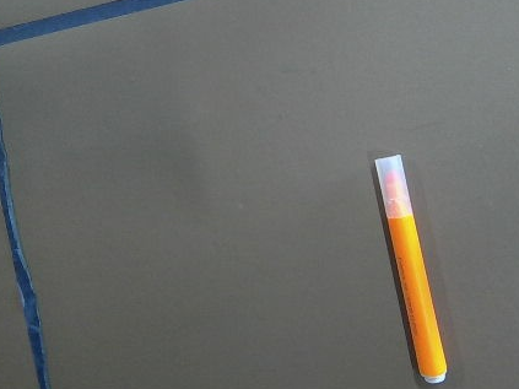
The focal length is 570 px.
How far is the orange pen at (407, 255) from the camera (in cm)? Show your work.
True span: about 13.3 cm
Endpoints: (386, 157), (436, 383)
Span in the image = sqrt((436 - 386)^2 + (383 - 157)^2) = 231 px
Depth = focal length * true span / span in the image = 570 * 13.3 / 231 = 32.8 cm
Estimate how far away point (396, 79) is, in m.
0.35
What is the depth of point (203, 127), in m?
0.35
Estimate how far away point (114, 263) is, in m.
0.35
